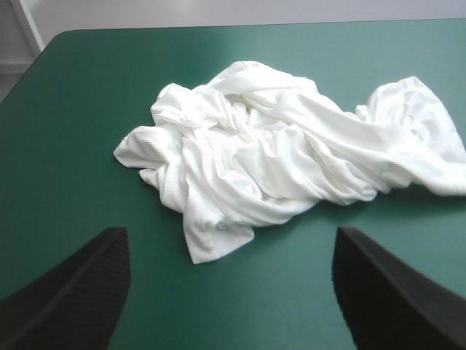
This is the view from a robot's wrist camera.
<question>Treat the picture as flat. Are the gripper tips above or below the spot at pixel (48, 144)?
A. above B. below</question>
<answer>B. below</answer>
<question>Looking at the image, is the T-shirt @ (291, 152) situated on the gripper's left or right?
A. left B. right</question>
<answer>B. right</answer>
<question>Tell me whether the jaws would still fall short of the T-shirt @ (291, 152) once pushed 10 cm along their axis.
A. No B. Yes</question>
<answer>B. Yes</answer>
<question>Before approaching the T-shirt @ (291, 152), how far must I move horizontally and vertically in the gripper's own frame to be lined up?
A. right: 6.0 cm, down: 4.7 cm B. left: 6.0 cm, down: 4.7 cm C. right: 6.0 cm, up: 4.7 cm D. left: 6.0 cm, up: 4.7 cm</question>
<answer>A. right: 6.0 cm, down: 4.7 cm</answer>
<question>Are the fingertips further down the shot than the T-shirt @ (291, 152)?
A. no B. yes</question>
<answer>B. yes</answer>
